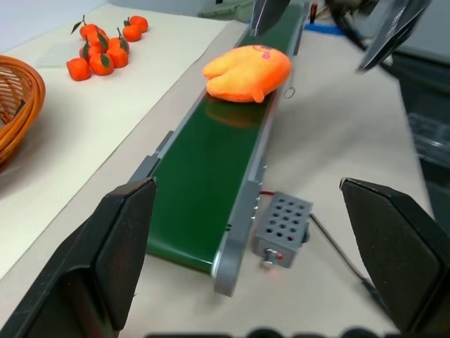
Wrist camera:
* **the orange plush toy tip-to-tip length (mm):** 97
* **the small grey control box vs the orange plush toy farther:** orange plush toy
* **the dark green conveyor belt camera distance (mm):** 222
